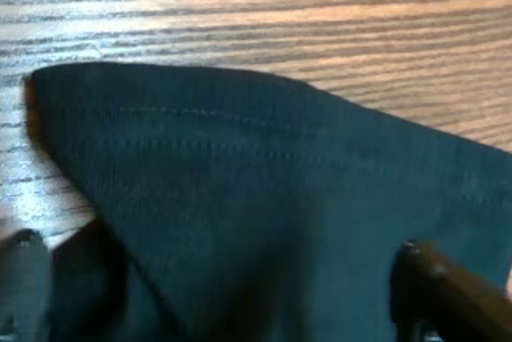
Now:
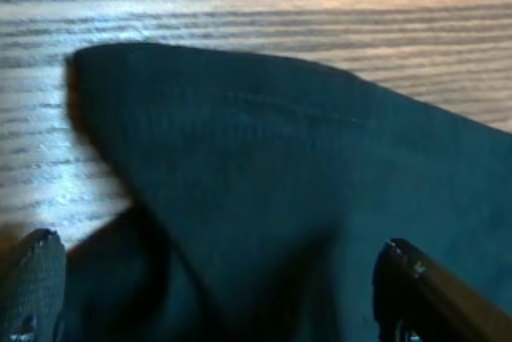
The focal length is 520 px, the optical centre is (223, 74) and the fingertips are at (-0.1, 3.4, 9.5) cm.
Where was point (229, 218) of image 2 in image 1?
[190, 228]
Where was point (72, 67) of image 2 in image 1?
[31, 88]
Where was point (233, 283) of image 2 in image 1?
[191, 292]
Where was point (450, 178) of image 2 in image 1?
[402, 180]
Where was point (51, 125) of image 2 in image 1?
[12, 144]
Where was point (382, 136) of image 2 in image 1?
[334, 144]
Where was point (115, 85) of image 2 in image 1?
[73, 104]
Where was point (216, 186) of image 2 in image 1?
[172, 199]
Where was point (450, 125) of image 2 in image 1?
[399, 130]
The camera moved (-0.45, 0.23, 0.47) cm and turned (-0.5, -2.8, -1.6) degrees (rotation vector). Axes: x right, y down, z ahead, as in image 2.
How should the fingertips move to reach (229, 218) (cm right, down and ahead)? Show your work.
In image 1: (190, 228)
Lens distortion: small
Corrected for the turn = (190, 228) rotated by (0.5, 2.8, 1.6) degrees = (211, 222)
Disparity in x = 211 - 229 = -18 px
Pixels from centre = 211 - 223 = -12 px
Depth = (focal length * move right - pixels from centre * move ahead) / disparity = (520 * (-0.45) - (-12) * 0.47) / (-18) = (-234 - (-5.64)) / (-18) = -228.36 / (-18) = 12.7 cm
Right of the camera = (x - centre x) * depth / focal length = (229 - 223) * 12.7 / 520 = 0.1 cm
Down from the camera = (y - centre y) * depth / focal length = (218 - 74) * 12.7 / 520 = 3.5 cm
Offset = (right, down, depth) - fingertips = (0.1, 3.5, 12.7) - (-0.1, 3.4, 9.5) = (0.2, 0.1, 3.2) cm
Between the fingers? no
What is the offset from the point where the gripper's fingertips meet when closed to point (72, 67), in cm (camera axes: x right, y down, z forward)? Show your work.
In image 1: (31, 88)
Lens distortion: small
Corrected for the turn = (31, 88) rotated by (0.5, 2.8, 1.6) degrees = (59, 78)
Disparity in x = 59 - 72 = -13 px
Pixels from centre = 59 - 223 = -164 px
Depth = (focal length * move right - pixels from centre * move ahead) / disparity = (520 * (-0.45) - (-164) * 0.47) / (-13) = (-234 - (-77.08)) / (-13) = -156.92 / (-13) = 12.1 cm
Right of the camera = (x - centre x) * depth / focal length = (72 - 223) * 12.1 / 520 = -3.5 cm
Down from the camera = (y - centre y) * depth / focal length = (67 - 74) * 12.1 / 520 = -0.2 cm
Offset = (right, down, depth) - fingertips = (-3.5, -0.2, 12.1) - (-0.1, 3.4, 9.5) = (-3.4, -3.6, 2.6) cm
Between the fingers? no
